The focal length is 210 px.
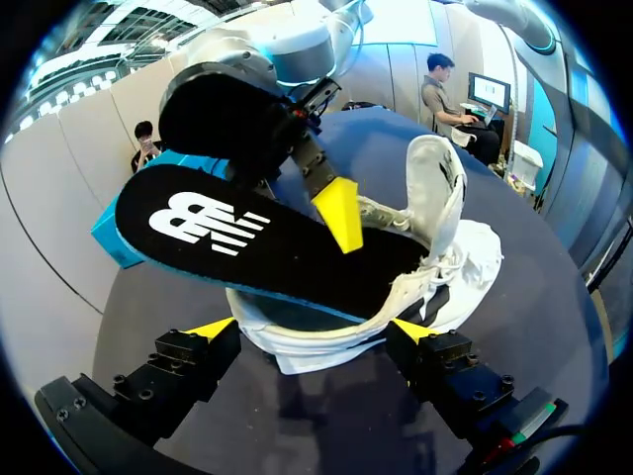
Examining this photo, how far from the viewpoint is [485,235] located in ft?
0.559

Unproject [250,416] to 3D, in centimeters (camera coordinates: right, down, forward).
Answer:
(-6.5, 17.8, 15.3)

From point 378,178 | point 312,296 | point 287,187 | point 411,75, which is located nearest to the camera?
point 312,296

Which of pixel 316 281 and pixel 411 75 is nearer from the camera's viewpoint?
pixel 316 281

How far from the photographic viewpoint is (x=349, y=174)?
0.406 metres

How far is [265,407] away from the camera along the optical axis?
0.522ft

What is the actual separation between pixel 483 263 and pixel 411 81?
2198mm

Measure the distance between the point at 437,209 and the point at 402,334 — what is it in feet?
0.320

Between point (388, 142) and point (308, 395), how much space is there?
1.882 feet

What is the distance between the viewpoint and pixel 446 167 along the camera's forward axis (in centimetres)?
10.9

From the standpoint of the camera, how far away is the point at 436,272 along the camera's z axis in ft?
0.429

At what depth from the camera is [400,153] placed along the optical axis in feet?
1.436

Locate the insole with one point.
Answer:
(248,238)

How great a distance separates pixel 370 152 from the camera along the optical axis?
0.463m

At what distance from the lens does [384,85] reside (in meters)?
1.563

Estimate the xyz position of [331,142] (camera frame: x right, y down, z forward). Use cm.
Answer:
(5.0, -28.9, 55.2)

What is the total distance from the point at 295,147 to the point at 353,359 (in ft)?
0.631

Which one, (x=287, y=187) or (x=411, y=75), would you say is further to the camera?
(x=411, y=75)
